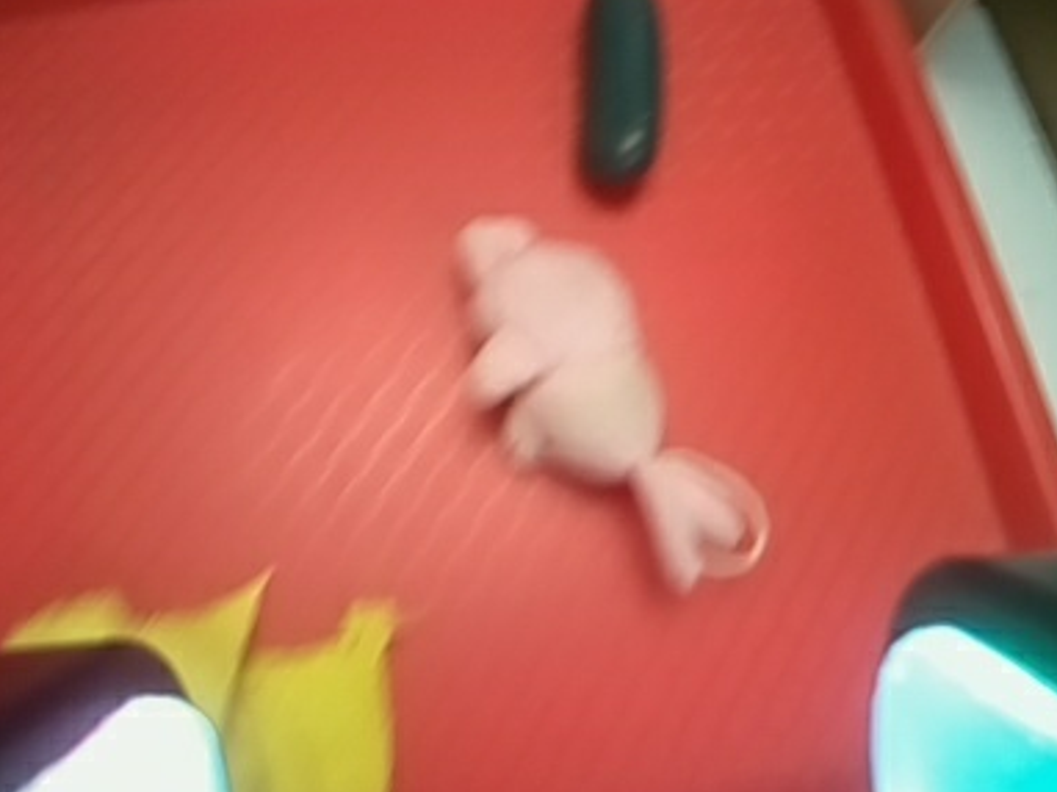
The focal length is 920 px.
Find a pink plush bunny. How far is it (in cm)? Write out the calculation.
Pixel: (574, 380)
Opposite edges: (474, 219), (696, 584)
Size in the image = √((696 - 474)² + (584 - 219)²) = 427 px
Actual size ≈ 11.2 cm
Depth = focal length · actual size / size in the image = 920 · 11.2 / 427 = 24.1 cm
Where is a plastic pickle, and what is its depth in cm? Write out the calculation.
Pixel: (621, 73)
Opposite edges: (582, 82), (665, 86)
Size in the image = √((665 - 582)² + (86 - 82)²) = 83 px
Actual size ≈ 2.4 cm
Depth = focal length · actual size / size in the image = 920 · 2.4 / 83 = 26.6 cm
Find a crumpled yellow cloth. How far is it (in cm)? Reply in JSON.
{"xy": [286, 762], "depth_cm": 21.4}
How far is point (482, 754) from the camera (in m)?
0.23
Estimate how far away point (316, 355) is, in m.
0.25
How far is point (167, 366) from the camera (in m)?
0.25
